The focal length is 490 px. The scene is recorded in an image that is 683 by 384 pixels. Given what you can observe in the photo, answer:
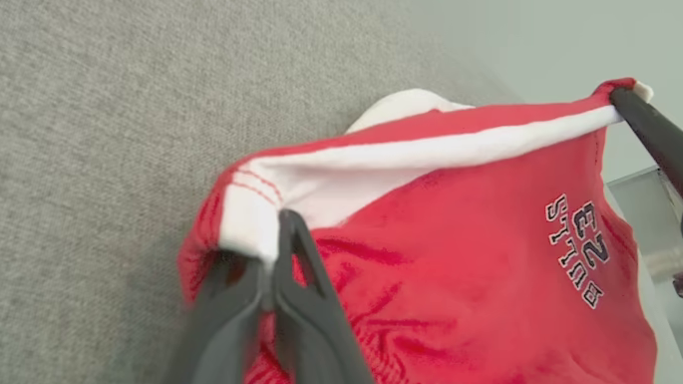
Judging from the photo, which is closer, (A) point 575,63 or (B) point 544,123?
(B) point 544,123

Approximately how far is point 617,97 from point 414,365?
22.9 centimetres

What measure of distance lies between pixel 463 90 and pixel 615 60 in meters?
0.664

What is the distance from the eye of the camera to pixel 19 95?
4.01 inches

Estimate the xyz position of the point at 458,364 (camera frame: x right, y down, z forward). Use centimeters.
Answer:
(4.0, 6.0, 17.9)

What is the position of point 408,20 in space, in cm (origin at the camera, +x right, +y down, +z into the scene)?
(4.1, -10.8, 31.7)

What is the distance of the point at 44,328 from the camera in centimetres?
9.0

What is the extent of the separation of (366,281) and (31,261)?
0.331 ft

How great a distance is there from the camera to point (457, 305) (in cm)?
18.5

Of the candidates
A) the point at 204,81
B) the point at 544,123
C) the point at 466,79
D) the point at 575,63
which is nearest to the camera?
the point at 204,81

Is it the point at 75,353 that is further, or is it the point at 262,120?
the point at 262,120

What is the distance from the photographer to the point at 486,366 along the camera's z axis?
0.623ft

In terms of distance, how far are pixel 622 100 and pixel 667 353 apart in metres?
0.302

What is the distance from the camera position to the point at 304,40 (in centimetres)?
20.6

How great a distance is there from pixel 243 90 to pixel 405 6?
19.8cm

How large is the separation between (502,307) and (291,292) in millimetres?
155

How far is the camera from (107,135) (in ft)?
0.380

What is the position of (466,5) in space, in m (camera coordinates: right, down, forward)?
(0.178, -0.272, 0.747)

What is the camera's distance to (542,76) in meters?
0.889

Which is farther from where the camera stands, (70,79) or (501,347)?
(501,347)

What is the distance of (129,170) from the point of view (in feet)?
0.385

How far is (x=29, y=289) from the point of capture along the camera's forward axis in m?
0.090

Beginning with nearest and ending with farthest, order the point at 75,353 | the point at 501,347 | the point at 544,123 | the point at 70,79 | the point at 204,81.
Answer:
the point at 75,353 < the point at 70,79 < the point at 204,81 < the point at 501,347 < the point at 544,123
